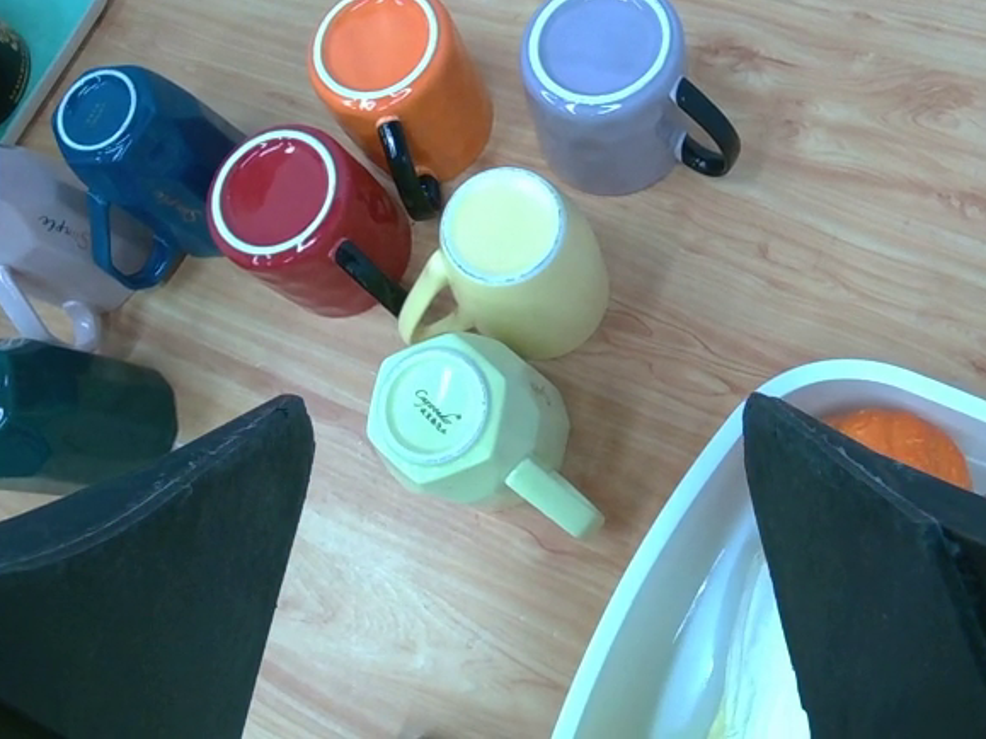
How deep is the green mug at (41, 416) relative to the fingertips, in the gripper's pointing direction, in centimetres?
11.2 cm
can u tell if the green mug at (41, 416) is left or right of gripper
Left
